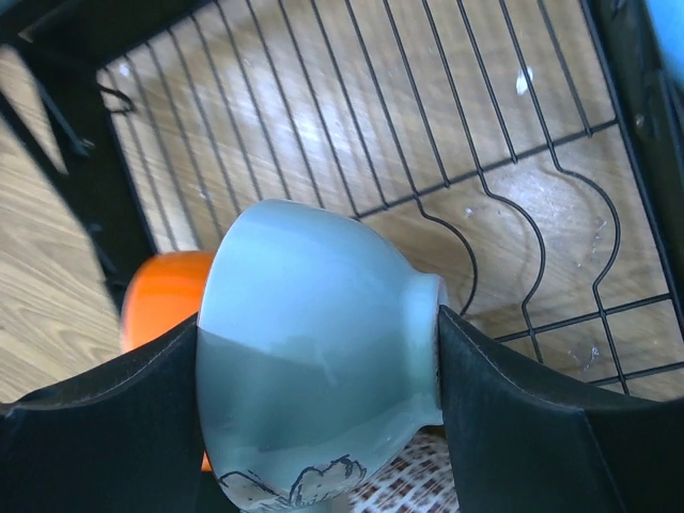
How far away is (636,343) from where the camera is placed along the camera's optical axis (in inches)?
9.08

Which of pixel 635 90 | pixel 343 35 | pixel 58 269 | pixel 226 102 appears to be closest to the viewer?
pixel 635 90

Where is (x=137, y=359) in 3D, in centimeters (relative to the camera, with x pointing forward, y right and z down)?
(9.5, -4.8, 2.3)

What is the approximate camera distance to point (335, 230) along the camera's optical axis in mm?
138

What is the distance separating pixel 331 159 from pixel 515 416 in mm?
213

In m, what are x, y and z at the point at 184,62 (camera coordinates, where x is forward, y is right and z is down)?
(0.280, -0.108, -0.132)

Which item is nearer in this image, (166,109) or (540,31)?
(540,31)

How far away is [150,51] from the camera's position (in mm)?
286

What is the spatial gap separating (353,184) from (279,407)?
0.171m

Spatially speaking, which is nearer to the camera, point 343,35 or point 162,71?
point 343,35

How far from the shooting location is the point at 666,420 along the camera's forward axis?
0.141ft

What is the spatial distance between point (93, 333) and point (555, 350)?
1.125 ft

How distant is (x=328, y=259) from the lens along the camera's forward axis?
0.419ft

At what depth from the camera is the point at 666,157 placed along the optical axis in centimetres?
16.3

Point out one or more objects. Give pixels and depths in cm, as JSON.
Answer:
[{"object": "pale-green bowl", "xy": [310, 362], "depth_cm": 11.7}]

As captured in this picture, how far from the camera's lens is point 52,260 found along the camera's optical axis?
34.1 centimetres

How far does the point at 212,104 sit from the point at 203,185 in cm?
5.5

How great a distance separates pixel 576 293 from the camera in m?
0.236
